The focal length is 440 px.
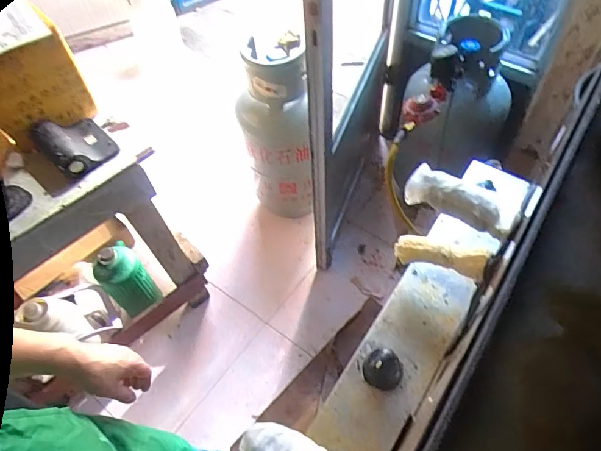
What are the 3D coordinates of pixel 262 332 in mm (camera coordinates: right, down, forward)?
(-131, 367, 1504)

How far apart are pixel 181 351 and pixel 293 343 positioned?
0.373 m

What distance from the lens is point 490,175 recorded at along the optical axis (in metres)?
0.805

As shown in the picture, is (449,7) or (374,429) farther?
(449,7)

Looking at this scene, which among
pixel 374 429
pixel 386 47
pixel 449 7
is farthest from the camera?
pixel 449 7

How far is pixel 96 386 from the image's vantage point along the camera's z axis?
559 millimetres

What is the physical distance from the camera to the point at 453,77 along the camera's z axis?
4.484 feet

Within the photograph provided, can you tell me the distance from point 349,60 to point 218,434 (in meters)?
1.961

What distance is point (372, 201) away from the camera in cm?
170.0

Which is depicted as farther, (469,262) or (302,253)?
(302,253)

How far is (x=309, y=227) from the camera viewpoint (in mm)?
1701

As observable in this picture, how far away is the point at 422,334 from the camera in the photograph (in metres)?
0.629

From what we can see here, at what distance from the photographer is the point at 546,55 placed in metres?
1.312

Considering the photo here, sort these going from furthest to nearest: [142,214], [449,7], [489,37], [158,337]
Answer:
[449,7], [158,337], [489,37], [142,214]

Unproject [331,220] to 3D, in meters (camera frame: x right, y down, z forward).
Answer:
(0.121, -0.018, 1.727)

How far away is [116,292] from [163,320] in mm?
211

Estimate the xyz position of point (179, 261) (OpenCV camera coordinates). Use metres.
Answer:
(-0.354, 0.104, 1.282)

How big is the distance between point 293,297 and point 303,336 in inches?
5.80

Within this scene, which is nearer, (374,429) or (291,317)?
(374,429)

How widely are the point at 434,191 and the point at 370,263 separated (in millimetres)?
1083

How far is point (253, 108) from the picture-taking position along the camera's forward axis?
1.362m

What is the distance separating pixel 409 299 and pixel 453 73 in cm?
97.1

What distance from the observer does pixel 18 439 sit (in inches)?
10.46
